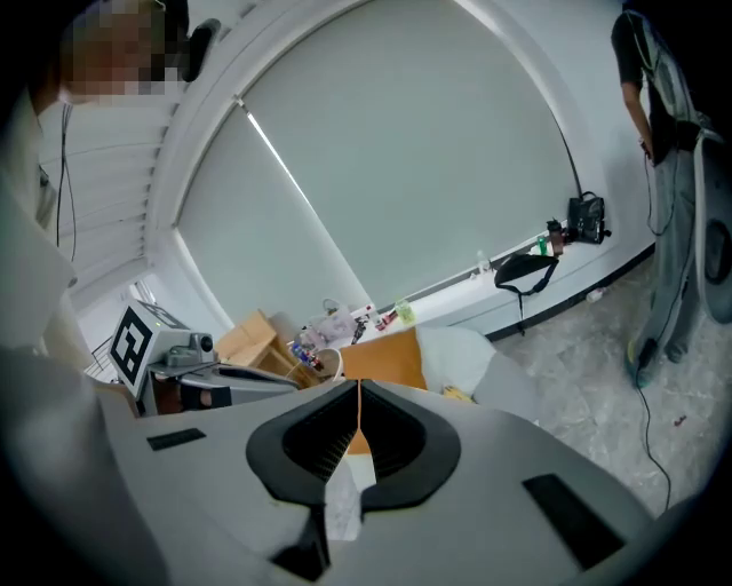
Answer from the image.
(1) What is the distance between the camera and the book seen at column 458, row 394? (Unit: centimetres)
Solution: Roughly 57.5 centimetres
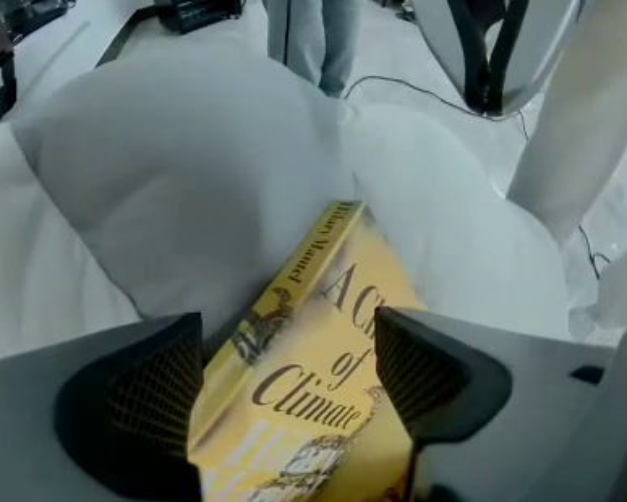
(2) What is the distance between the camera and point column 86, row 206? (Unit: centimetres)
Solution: Roughly 10.9 centimetres
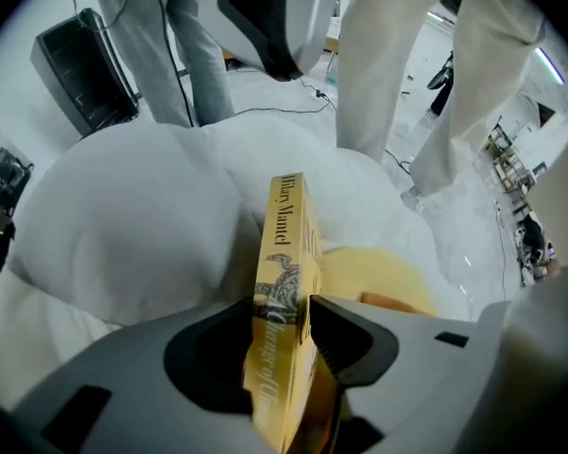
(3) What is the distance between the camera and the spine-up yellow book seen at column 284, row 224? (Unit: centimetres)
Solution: Roughly 10.9 centimetres
